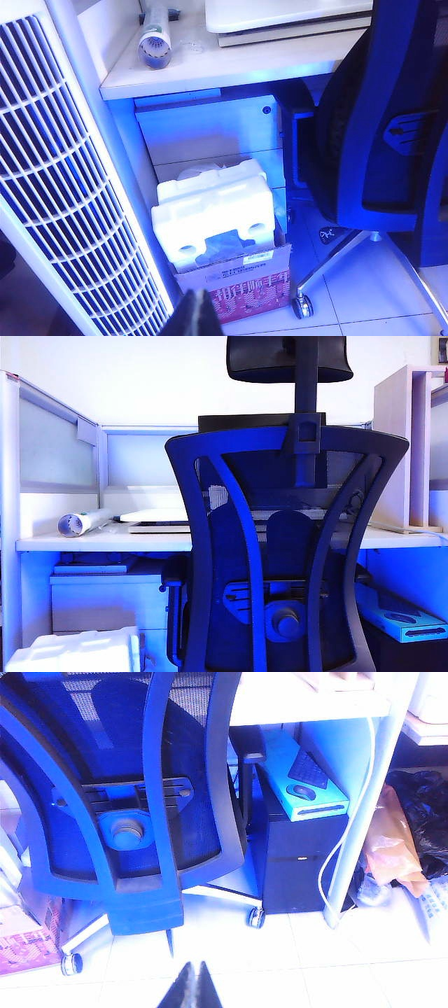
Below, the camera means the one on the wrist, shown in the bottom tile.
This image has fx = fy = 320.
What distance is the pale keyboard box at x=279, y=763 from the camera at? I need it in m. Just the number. 0.973
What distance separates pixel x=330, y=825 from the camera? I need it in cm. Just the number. 84.7
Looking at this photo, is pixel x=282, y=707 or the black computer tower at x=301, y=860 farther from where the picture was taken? black computer tower at x=301, y=860
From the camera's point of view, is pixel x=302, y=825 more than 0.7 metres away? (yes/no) Yes
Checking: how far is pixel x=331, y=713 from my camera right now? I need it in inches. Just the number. 24.7
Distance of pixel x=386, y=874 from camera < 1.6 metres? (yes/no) Yes
